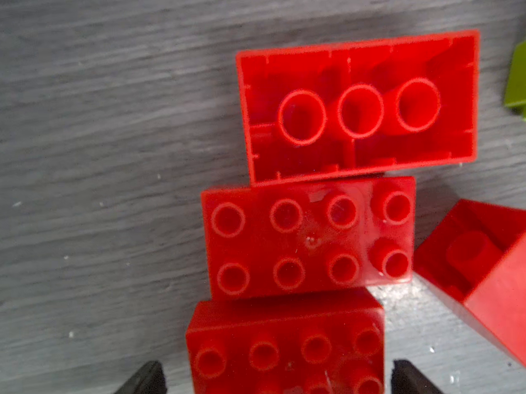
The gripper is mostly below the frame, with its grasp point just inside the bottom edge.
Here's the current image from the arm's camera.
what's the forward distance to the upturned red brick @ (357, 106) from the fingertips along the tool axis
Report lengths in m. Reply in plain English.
Along the gripper's pointing direction, the upturned red brick @ (357, 106) lies ahead of the fingertips by 0.022 meters.
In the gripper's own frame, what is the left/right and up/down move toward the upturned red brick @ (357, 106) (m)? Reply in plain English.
Aligning the claw with the upturned red brick @ (357, 106) in the tool frame takes 0.024 meters right and 0.079 meters up.
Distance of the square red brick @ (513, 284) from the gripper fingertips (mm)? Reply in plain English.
Straight-line range from the fingertips to the square red brick @ (513, 284): 77 millimeters.
